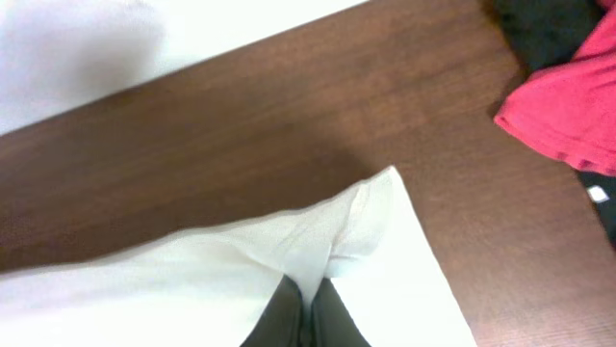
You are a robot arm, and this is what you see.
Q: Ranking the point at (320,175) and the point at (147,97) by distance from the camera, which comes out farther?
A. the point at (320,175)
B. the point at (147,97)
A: B.
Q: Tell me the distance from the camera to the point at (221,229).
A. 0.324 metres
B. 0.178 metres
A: A.
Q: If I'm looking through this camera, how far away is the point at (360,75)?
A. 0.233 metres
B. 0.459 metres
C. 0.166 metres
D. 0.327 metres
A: D.
